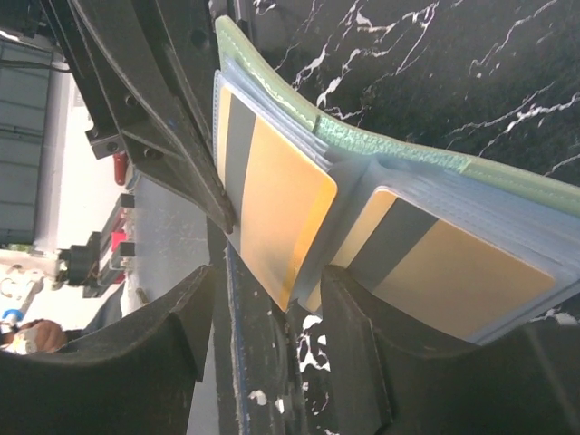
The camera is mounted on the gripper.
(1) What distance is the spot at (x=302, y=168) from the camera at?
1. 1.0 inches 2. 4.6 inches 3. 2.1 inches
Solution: 2
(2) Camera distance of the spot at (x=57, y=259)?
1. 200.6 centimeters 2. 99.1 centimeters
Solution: 2
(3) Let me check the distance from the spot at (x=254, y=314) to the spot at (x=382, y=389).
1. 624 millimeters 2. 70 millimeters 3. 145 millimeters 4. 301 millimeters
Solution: 4
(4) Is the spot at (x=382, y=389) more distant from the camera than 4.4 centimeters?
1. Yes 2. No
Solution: 1
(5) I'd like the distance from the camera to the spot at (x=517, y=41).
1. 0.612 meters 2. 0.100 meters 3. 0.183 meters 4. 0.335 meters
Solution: 3
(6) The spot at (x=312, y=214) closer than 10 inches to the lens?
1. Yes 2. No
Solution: 1
